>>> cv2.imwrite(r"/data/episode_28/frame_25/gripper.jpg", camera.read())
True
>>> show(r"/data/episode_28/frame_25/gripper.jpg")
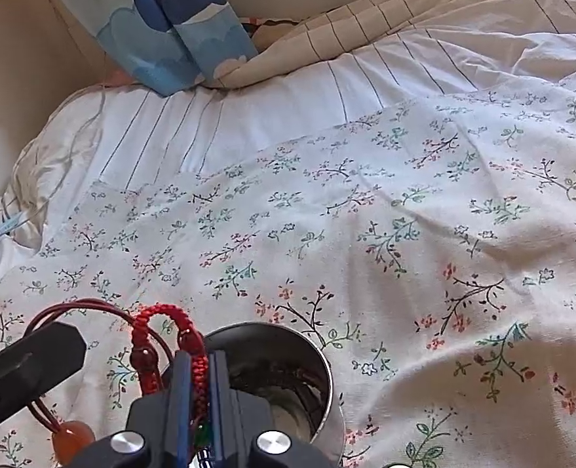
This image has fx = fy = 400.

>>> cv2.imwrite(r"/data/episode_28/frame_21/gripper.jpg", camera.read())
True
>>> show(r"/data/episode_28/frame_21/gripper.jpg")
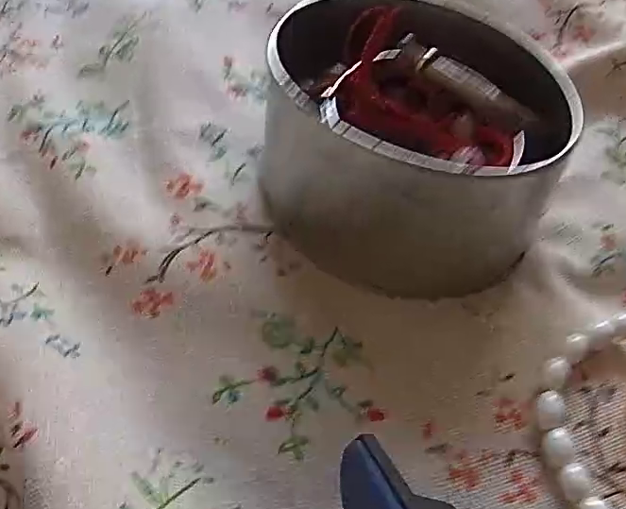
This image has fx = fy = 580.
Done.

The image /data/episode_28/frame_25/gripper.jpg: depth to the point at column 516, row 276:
0.205 meters.
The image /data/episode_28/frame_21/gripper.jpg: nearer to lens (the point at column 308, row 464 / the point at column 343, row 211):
The point at column 308, row 464.
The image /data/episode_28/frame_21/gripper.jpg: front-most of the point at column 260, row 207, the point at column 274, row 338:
The point at column 274, row 338.
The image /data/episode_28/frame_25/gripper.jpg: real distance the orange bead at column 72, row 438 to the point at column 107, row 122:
0.727 meters.
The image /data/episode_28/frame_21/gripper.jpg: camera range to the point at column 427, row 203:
0.146 meters.
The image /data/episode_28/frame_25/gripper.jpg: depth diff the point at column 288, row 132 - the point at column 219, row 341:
0.362 meters.
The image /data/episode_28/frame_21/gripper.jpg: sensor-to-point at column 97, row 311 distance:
0.155 meters.
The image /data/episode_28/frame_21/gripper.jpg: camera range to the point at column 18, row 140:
0.190 meters.
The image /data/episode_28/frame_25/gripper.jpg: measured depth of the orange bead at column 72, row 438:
0.126 meters.
